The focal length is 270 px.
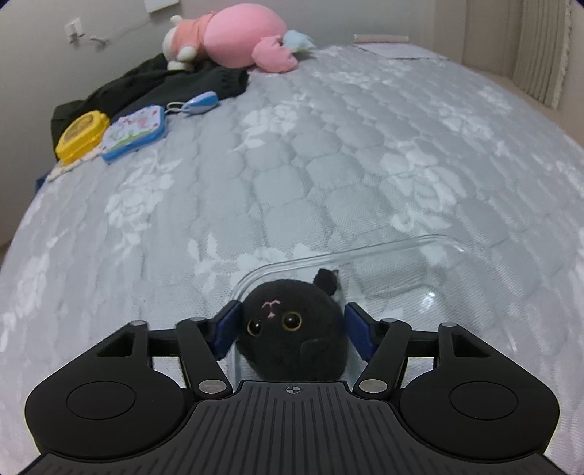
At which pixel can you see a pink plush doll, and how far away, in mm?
(237, 35), 597 mm

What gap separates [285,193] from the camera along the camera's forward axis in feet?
1.07

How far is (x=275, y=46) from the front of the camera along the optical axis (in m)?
0.60

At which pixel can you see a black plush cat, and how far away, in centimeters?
[289,329], 12.3 centimeters

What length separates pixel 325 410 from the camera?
55 millimetres

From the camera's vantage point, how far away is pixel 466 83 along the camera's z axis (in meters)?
0.57

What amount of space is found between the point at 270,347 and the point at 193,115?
551mm

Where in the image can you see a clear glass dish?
(419, 244)

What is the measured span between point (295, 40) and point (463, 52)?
99.3cm

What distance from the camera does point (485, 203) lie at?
0.28 metres

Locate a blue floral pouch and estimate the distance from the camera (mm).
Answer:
[134,132], 447 mm

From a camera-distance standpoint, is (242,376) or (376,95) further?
(376,95)

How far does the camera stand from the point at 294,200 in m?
0.32

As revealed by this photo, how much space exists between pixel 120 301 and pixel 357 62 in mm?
843

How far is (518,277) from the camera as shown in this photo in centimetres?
21.6

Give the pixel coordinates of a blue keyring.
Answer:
[199, 102]

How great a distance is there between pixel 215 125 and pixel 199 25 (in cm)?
49.3

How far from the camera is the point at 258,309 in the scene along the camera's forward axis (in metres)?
0.13

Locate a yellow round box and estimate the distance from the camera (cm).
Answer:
(82, 135), 46.7 cm

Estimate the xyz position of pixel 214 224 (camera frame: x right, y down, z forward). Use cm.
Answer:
(-9.0, -1.8, 30.5)

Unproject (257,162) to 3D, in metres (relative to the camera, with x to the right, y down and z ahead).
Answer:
(-0.050, -0.110, 0.374)

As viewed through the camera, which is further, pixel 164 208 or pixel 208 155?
pixel 208 155

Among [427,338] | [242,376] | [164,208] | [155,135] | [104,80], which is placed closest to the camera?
[427,338]
